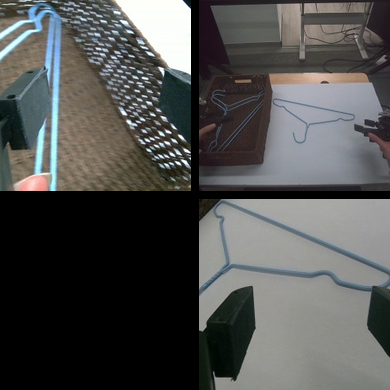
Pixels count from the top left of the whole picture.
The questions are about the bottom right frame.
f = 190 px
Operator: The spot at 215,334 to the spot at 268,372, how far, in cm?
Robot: Around 13.0 centimetres, point to point.
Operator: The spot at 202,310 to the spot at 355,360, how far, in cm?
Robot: Around 20.0 centimetres, point to point.
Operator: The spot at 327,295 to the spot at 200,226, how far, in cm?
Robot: Around 31.8 centimetres, point to point.
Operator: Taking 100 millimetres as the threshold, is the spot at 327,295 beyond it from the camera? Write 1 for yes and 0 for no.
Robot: 1
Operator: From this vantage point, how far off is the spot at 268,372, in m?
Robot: Depth: 0.184 metres.
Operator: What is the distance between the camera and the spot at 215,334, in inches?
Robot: Its depth is about 2.7 inches.
